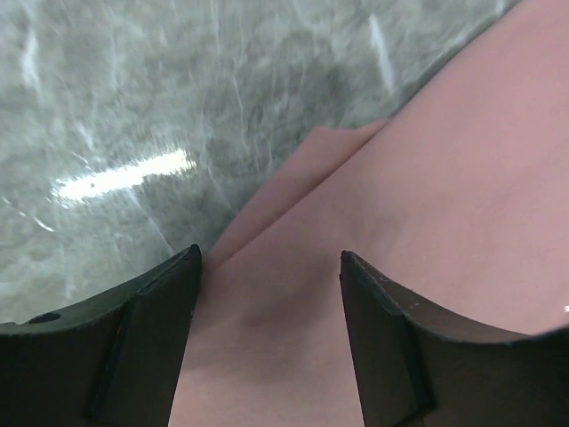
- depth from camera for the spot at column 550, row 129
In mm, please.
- 174 mm
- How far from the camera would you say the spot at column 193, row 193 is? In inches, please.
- 5.9 in
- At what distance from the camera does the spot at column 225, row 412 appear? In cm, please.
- 16.7 cm
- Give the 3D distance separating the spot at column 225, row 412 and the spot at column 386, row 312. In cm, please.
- 12.2 cm
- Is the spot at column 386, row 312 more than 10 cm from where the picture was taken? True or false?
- False
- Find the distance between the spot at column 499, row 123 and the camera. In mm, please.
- 169 mm
